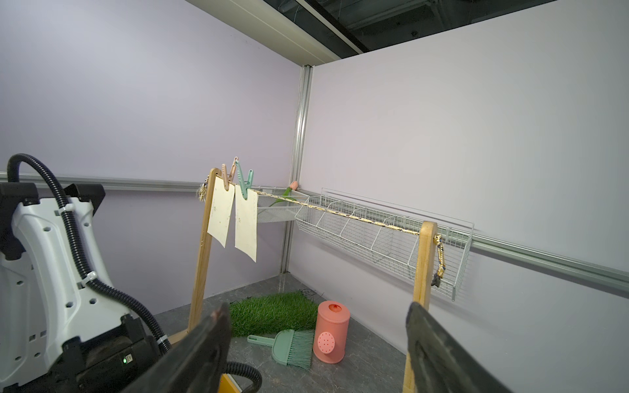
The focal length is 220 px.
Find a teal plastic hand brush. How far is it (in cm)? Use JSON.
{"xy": [291, 344], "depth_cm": 64.9}
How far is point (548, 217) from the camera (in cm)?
48.6
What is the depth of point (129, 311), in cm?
26.7
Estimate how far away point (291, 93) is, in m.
1.032
